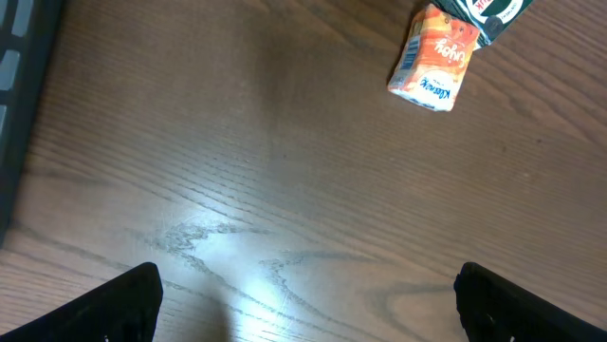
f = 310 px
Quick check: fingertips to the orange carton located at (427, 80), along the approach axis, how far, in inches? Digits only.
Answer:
7.4
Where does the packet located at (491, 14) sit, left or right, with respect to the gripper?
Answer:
right
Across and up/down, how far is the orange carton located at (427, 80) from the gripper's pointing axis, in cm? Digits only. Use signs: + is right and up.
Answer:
10.0, 2.9
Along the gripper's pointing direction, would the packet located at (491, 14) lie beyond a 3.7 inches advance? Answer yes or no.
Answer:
yes
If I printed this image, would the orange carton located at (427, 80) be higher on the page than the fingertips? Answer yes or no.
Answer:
yes
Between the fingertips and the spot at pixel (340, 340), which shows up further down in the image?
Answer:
the spot at pixel (340, 340)
